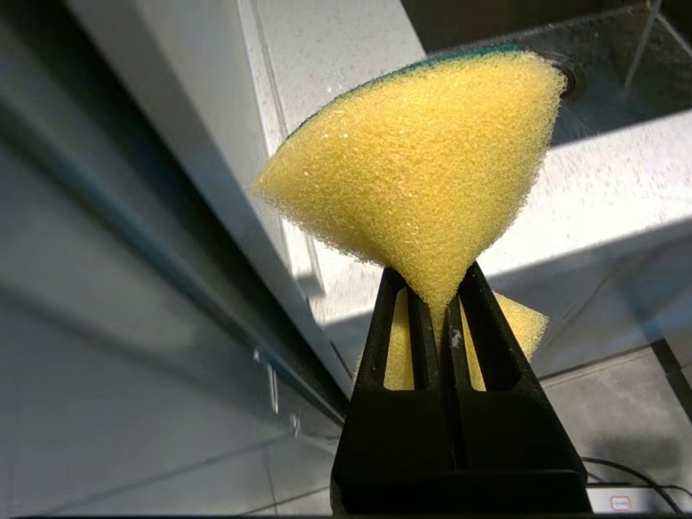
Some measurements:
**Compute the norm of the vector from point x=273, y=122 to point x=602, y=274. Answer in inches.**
About 13.1 in

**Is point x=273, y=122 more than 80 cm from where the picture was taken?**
No

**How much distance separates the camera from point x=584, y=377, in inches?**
About 37.4 in

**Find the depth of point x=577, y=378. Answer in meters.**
About 0.950 m

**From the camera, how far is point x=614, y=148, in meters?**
About 0.383 m

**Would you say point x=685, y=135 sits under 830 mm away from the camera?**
Yes

